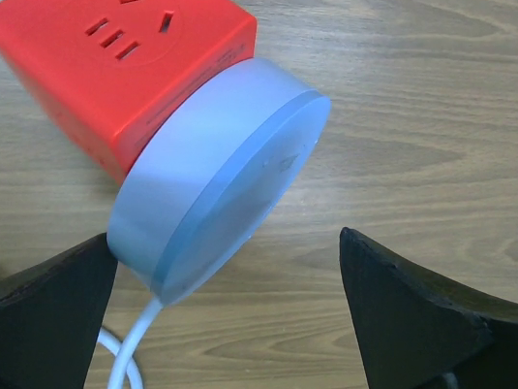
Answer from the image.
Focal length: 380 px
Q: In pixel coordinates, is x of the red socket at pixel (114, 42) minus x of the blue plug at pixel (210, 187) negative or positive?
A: negative
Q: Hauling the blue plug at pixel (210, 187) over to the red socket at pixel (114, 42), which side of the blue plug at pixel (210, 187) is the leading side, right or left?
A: left
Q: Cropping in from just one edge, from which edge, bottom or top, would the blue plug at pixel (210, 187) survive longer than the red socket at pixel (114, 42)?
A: top
